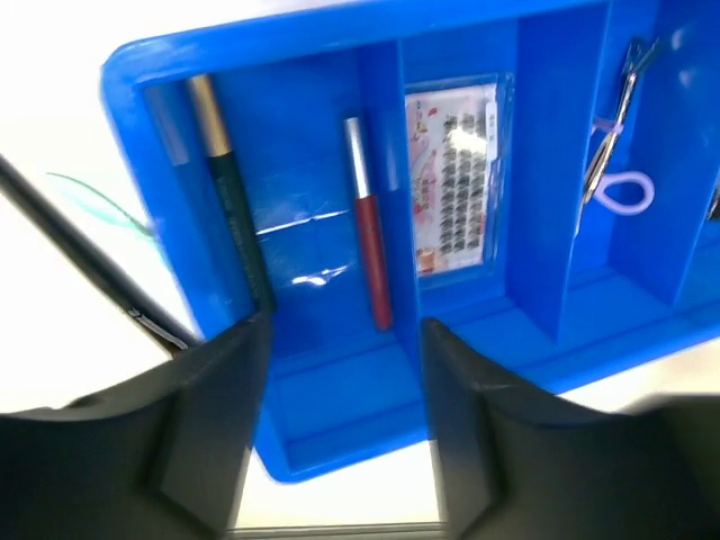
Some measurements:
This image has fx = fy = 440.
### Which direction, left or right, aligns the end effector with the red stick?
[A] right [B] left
A

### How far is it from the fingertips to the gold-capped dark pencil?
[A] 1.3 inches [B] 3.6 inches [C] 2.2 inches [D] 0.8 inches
B

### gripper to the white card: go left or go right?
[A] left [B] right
B

